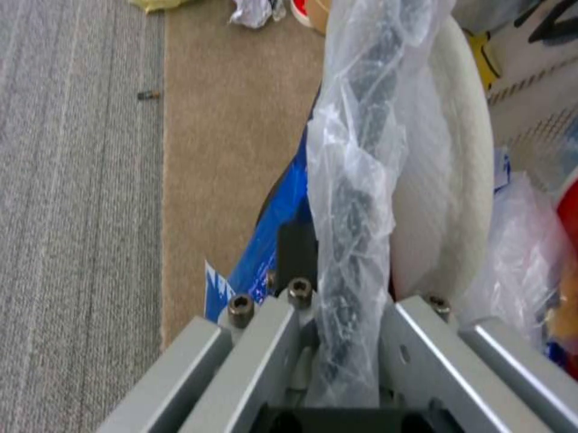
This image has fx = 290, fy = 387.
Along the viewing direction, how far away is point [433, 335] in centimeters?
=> 7.7 cm
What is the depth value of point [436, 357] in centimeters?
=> 7.2 cm
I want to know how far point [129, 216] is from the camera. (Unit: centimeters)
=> 47.4 cm
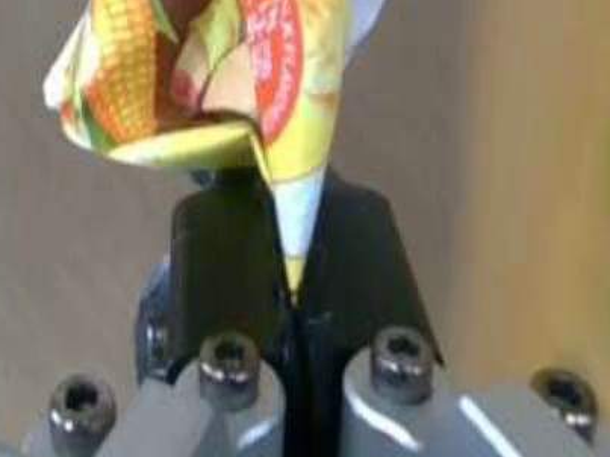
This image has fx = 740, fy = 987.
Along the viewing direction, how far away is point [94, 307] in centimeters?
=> 54.7 cm
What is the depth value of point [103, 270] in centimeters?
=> 56.6 cm
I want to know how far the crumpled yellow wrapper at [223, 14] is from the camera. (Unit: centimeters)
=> 12.8 cm
